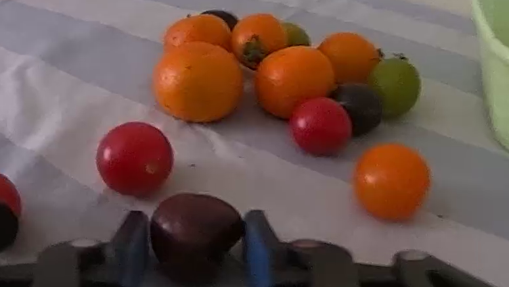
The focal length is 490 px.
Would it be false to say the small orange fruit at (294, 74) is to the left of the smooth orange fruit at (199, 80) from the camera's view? Yes
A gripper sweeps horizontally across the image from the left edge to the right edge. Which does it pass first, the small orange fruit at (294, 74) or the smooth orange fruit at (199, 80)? The smooth orange fruit
